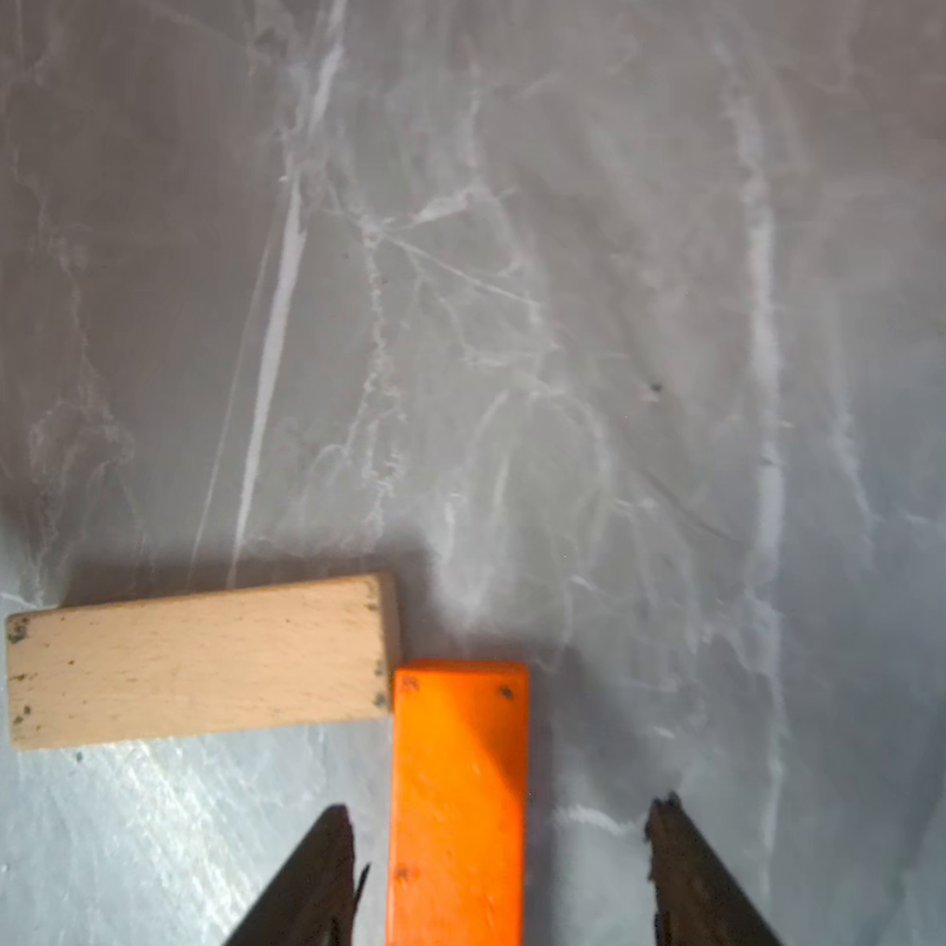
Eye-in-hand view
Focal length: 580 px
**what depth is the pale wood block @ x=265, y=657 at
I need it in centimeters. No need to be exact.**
13 cm

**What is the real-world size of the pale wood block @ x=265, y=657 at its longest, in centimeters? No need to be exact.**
9 cm

